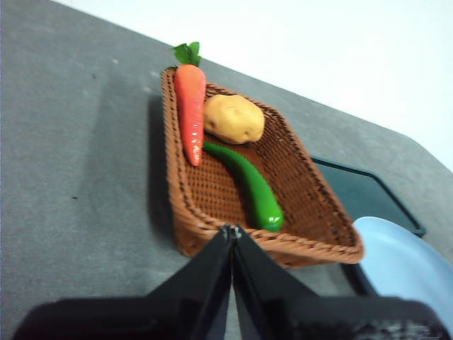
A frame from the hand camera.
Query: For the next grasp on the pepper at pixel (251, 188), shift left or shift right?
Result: Right
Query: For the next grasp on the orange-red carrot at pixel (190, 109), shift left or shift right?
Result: Left
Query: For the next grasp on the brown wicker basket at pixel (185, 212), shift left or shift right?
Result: Left
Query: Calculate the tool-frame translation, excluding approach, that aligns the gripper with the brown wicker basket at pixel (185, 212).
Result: Left: 3.3 centimeters, down: 3.7 centimeters
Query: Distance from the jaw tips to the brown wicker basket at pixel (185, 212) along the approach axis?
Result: 8.9 centimeters
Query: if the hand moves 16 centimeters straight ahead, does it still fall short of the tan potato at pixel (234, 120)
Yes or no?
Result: Yes
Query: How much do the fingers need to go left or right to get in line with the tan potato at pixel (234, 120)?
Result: Right: 0.4 centimeters
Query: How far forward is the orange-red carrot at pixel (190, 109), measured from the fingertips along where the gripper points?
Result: 27.6 centimeters
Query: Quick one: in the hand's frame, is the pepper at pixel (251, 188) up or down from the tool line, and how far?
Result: Down: 6.6 centimeters
